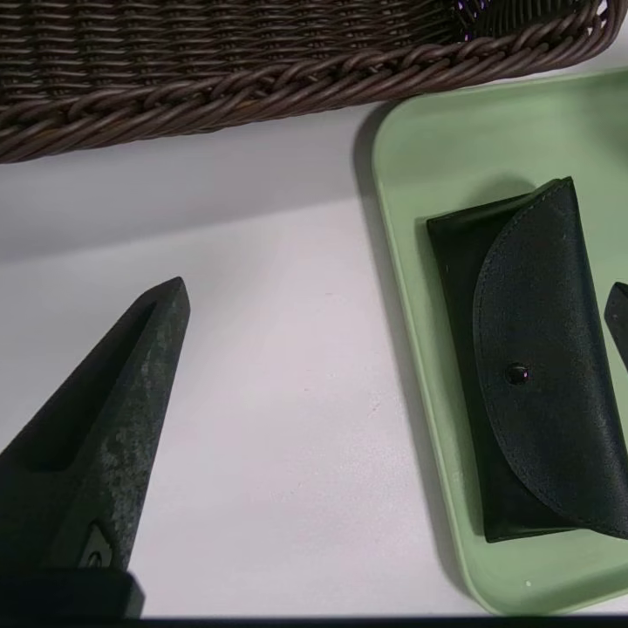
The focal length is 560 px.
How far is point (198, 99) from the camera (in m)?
0.185
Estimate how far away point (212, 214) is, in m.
0.281
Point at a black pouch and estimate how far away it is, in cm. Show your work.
Pixel: (510, 242)
Edges: (497, 202), (564, 529)
Size in pixels = sqrt((564 - 497)^2 + (529 - 202)^2) = 334 px
Physical size ≈ 15.9 cm
Distance = focal length * physical size / size in pixels = 560 * 15.9 / 334 = 26.7 cm
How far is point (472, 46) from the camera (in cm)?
20.1
